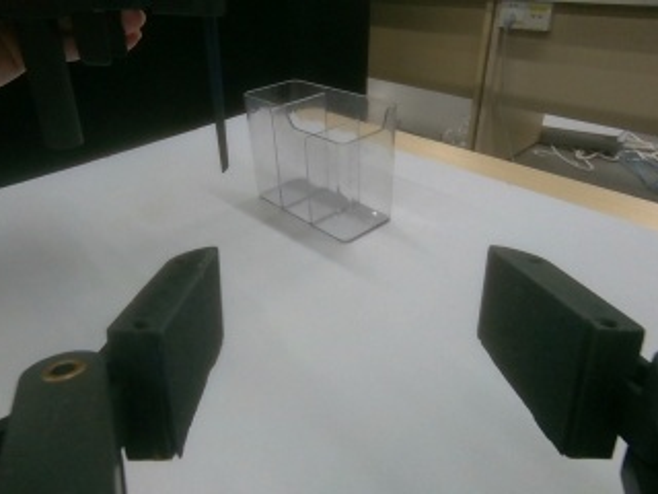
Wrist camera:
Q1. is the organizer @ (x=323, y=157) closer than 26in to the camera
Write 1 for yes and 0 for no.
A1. 1

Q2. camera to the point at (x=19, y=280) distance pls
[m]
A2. The camera is 0.332m from the point at (x=19, y=280).

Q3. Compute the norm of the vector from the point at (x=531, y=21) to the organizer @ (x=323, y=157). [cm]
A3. Just about 146.5cm.

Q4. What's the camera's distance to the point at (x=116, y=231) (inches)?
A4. Close to 15.2in.

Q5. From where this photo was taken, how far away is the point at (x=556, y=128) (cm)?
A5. Somewhere near 214.6cm.

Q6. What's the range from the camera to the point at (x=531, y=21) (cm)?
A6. Estimated at 146.3cm.

